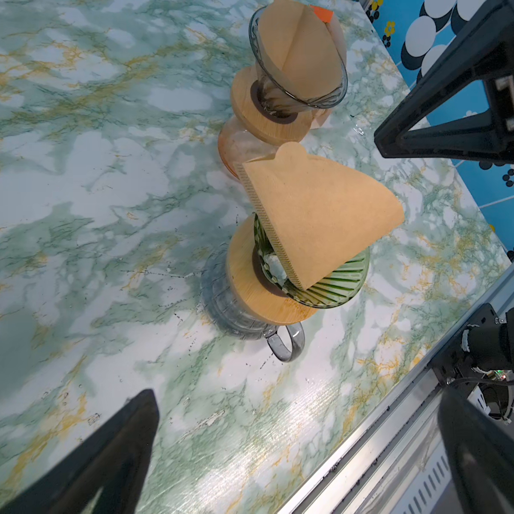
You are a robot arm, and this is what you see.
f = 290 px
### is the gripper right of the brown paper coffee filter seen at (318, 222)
no

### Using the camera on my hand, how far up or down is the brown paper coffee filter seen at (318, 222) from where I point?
16 millimetres up

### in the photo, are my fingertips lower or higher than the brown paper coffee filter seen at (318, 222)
lower

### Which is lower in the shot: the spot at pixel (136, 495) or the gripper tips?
the spot at pixel (136, 495)

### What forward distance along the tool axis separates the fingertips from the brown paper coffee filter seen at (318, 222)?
about 102 millimetres

